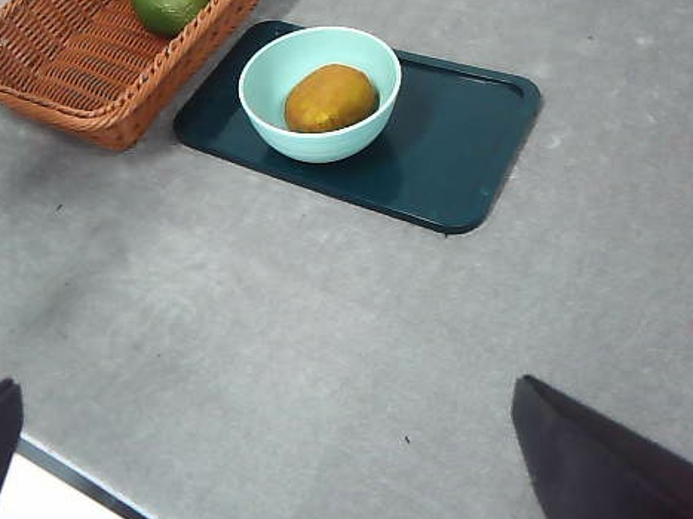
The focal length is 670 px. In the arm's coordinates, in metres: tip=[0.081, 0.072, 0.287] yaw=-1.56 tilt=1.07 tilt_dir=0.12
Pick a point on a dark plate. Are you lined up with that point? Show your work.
Dark plate: pixel (451, 151)
Where the gripper would land, going straight down: below the image
Offset right in the image ≈ 0.093 m
Offset up in the image ≈ 0.316 m
Image right, in the arm's axes = (cos(yaw), sin(yaw)) = (cos(-1.56), sin(-1.56)) = (0.011, -1.000)
Image up, in the arm's axes = (-sin(yaw), cos(yaw)) = (1.000, 0.011)
Move = offset right * image right + offset up * image up = 0.093 * (0.011, -1.000) + 0.316 * (1.000, 0.011) = (0.317, -0.090) m
Target = tip + move = (0.081, 0.072) + (0.317, -0.090) = (0.398, -0.018) m
Length of the move = sqrt(0.317^2 + (-0.090)^2) = 0.330 m
Lined up (within 0.02 m)? 0.330 >= 0.02, so no
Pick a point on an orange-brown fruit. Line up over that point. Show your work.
Orange-brown fruit: pixel (330, 100)
Where the gripper would land, going straight down: below the image
Offset right in the image ≈ 0.008 m
Offset up in the image ≈ 0.340 m
Image right, in the arm's axes = (cos(yaw), sin(yaw)) = (cos(-1.56), sin(-1.56)) = (0.011, -1.000)
Image up, in the arm's axes = (-sin(yaw), cos(yaw)) = (1.000, 0.011)
Move = offset right * image right + offset up * image up = 0.008 * (0.011, -1.000) + 0.340 * (1.000, 0.011) = (0.340, -0.004) m
Target = tip + move = (0.081, 0.072) + (0.340, -0.004) = (0.421, 0.068) m
Length of the move = sqrt(0.340^2 + (-0.004)^2) = 0.340 m
Already lined up (within 0.02 m)? 0.340 >= 0.02, so no
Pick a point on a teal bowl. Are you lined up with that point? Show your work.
Teal bowl: pixel (315, 147)
Where the gripper would land, going straight down: below the image
Offset right in the image ≈ -0.007 m
Offset up in the image ≈ 0.299 m
Image right, in the arm's axes = (cos(yaw), sin(yaw)) = (cos(-1.56), sin(-1.56)) = (0.011, -1.000)
Image up, in the arm's axes = (-sin(yaw), cos(yaw)) = (1.000, 0.011)
Move = offset right * image right + offset up * image up = -0.007 * (0.011, -1.000) + 0.299 * (1.000, 0.011) = (0.299, 0.010) m
Target = tip + move = (0.081, 0.072) + (0.299, 0.010) = (0.380, 0.082) m
Length of the move = sqrt(0.299^2 + 0.010^2) = 0.299 m
Lined up (within 0.02 m)? 0.299 >= 0.02, so no
